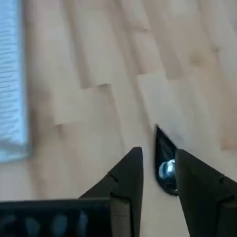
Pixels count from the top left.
1. What's the move from fingertips to the leaf plate located at [164, 169], per gripper axis? Answer in cm. Round it. Say it as you would aloud.
Right by two centimetres, then down by eleven centimetres, then forward by fifteen centimetres
